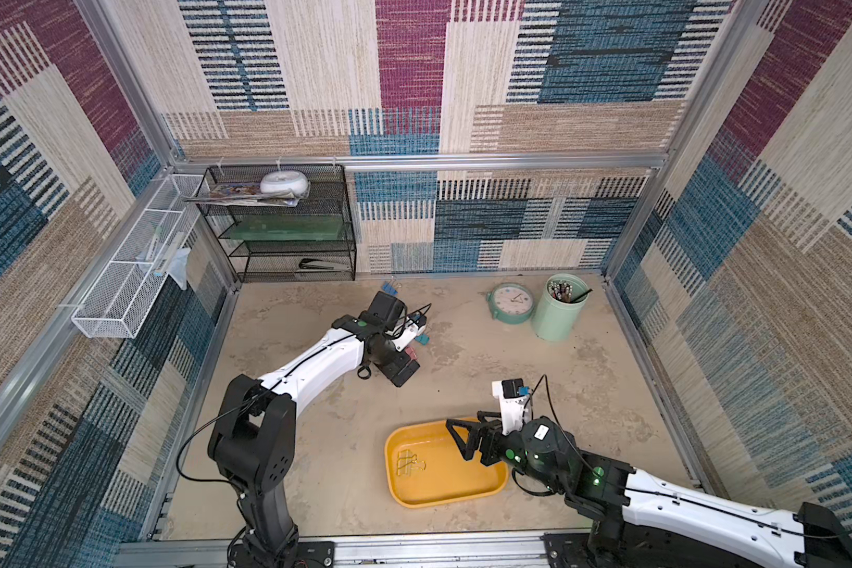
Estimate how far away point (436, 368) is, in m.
1.025
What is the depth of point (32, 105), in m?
0.605
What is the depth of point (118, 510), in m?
0.775
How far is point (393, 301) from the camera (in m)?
0.737
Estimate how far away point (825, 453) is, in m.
0.633
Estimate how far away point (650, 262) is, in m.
1.073
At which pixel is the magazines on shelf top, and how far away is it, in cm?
(244, 193), 93.3 cm
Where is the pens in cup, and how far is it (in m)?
(563, 292), 0.951 m
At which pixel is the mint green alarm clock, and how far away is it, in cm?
(508, 303), 112.5 cm
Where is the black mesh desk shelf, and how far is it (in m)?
(275, 223), 1.048 m
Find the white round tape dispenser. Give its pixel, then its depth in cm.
(279, 184), 90.8 cm
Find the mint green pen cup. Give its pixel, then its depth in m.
(556, 315), 0.990 m
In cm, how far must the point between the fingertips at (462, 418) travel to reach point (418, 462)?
18.3
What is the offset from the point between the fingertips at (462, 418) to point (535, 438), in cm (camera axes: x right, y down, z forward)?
8.0, -2.0, -18.4
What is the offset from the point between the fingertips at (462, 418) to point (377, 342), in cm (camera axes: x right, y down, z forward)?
-15.7, -15.1, -7.6
